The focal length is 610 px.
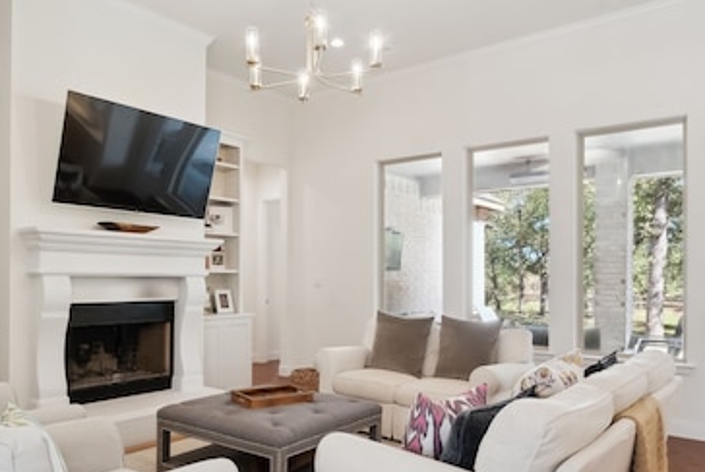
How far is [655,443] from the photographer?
2.37 metres

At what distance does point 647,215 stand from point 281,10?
10.8ft

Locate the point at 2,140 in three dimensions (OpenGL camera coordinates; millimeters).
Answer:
(-2421, 657, -4125)

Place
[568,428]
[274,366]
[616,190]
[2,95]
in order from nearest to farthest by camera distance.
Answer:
1. [568,428]
2. [2,95]
3. [616,190]
4. [274,366]

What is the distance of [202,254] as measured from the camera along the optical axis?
509cm

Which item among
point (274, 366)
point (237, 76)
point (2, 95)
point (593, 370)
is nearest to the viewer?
point (593, 370)

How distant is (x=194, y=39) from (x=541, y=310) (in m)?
3.80

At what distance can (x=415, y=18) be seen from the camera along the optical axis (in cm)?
500

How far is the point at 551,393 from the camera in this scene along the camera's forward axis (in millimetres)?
2298

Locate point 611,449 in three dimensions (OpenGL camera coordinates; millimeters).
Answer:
(825, -690, -1966)

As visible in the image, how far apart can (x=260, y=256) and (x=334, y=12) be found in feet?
13.8

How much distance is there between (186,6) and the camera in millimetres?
4802

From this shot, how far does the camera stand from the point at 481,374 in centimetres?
390

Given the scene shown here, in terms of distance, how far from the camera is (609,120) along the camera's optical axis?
5.02m

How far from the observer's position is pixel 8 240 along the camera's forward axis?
4.03 m

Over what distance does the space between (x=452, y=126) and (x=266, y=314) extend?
3.90 metres

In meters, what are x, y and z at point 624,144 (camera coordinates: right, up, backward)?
(2.18, 0.73, -5.11)

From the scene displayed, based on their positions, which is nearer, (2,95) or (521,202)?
(2,95)

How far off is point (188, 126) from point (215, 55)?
1.15 m

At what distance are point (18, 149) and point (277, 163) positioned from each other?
10.2 feet

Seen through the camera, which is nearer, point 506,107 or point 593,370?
point 593,370

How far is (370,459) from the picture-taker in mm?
2026
